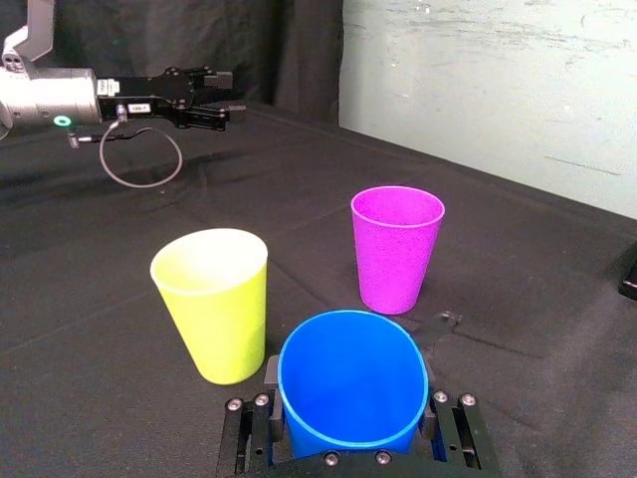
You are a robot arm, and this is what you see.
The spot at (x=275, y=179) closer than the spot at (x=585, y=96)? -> yes
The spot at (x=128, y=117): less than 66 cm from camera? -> yes
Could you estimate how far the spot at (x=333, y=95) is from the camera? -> It's 92.6 cm away.
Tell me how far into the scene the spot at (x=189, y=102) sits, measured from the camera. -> 41.5 cm, roughly.
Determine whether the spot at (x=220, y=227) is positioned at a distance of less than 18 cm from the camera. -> no
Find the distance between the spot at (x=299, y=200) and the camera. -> 46.4 cm, roughly.
